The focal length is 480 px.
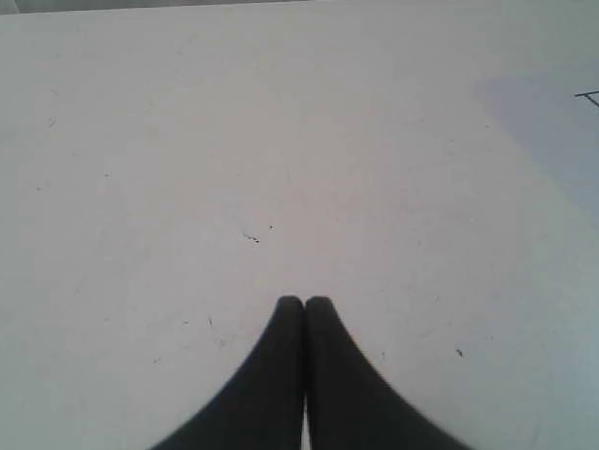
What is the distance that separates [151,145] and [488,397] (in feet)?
1.06

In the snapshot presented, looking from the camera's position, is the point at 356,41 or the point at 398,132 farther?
the point at 356,41

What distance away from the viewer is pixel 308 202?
35.3 cm

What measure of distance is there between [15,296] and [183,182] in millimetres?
139

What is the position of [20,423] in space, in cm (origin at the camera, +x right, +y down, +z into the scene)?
(-13.6, 9.6, 23.9)

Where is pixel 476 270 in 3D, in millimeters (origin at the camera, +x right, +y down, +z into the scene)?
(109, 28, 300)

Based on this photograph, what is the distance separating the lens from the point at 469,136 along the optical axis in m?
0.41

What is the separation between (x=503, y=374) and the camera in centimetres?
24.8

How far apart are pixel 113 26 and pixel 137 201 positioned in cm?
39.3

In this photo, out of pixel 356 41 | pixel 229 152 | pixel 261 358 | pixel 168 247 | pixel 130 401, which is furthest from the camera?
pixel 356 41

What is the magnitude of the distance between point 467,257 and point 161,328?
19.3 cm

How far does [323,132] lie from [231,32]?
0.876 feet

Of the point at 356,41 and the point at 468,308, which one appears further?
the point at 356,41

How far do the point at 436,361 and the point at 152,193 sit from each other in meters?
0.24

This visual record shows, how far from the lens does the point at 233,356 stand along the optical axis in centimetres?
26.0

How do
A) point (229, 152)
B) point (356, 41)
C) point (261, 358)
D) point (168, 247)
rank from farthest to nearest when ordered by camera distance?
point (356, 41), point (229, 152), point (168, 247), point (261, 358)

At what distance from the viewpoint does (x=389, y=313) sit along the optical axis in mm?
278

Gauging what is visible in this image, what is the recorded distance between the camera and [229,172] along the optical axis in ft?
1.26

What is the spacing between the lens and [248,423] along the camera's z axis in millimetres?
68

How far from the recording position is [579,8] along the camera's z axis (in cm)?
60.7

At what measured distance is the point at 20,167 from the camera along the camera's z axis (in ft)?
1.32

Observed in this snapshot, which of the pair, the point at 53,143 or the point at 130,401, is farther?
the point at 53,143

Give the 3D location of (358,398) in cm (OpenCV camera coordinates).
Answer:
(0.9, 2.7, 7.5)
